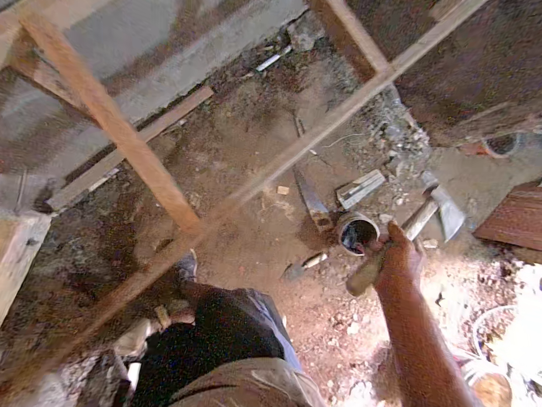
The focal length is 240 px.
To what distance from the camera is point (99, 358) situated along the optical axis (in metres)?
1.102

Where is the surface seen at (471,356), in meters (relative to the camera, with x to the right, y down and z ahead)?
(1.096, 0.838, 1.334)

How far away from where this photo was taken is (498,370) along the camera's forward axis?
1.320m

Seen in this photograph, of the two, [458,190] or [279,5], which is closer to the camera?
[279,5]

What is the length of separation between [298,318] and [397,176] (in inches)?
37.03

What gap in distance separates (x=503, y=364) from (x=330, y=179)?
4.983 ft

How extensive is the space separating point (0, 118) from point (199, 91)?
820 mm

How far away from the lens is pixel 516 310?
1.418 m

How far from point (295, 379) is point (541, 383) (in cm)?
197.9

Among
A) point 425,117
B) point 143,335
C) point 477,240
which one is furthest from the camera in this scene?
point 477,240

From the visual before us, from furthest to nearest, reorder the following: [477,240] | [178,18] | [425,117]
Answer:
[477,240] > [425,117] > [178,18]

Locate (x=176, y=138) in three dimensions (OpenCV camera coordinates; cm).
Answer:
(-46.9, -31.9, 120.8)

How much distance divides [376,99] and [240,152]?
770 millimetres

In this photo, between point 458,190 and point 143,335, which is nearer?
point 143,335

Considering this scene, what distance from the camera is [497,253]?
146.2 cm

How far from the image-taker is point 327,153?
4.256ft

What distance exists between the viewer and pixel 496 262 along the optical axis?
1.458m

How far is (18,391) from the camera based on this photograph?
0.902m

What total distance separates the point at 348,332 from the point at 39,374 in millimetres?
1397

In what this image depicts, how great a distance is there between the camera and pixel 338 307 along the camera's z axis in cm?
131.8

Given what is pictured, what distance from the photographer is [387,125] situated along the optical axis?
4.390 feet

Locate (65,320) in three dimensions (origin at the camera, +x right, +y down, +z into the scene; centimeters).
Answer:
(-91.4, 52.1, 108.5)
